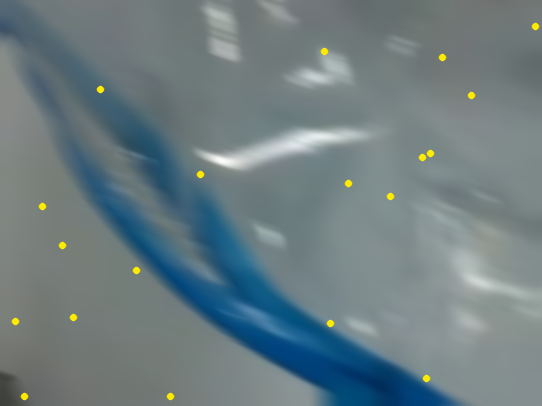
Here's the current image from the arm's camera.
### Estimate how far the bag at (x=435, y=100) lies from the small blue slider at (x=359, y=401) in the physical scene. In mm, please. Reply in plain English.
In the real scene, the small blue slider at (x=359, y=401) and the bag at (x=435, y=100) are separated by 82 mm, point to point.

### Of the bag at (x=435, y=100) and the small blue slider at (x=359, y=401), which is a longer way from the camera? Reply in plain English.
Out of the bag at (x=435, y=100) and the small blue slider at (x=359, y=401), the one further from the camera is the bag.

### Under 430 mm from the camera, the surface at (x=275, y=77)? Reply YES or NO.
YES.

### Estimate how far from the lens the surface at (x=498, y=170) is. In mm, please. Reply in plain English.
In this image, the depth of the surface at (x=498, y=170) is roughly 209 mm.

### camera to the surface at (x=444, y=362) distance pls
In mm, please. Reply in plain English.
Relative to the camera, the surface at (x=444, y=362) sits at a depth of 224 mm.

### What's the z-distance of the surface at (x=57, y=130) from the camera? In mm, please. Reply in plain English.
The range from the camera to the surface at (x=57, y=130) is 430 mm.

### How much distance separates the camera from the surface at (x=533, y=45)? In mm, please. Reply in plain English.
Judging by eye, the surface at (x=533, y=45) is 200 mm from the camera.

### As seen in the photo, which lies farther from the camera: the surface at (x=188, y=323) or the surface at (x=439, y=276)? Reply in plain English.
Comparing how far the surface at (x=188, y=323) and the surface at (x=439, y=276) are from the camera, the farther is the surface at (x=188, y=323).

